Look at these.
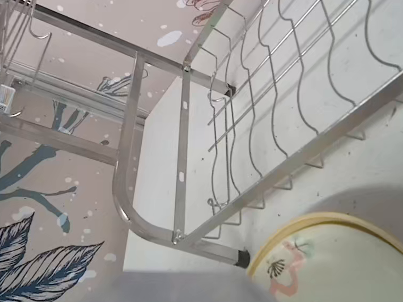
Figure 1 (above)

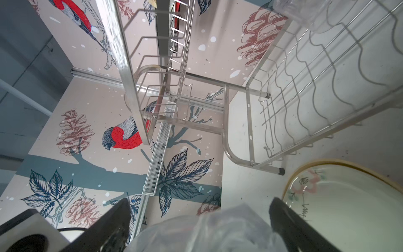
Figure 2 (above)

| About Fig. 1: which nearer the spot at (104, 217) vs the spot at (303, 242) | spot at (303, 242) |
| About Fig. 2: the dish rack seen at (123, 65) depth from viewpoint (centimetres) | 13.1 |
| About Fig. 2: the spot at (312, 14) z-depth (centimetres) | 22.7 |
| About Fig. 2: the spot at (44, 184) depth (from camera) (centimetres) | 63.3 |
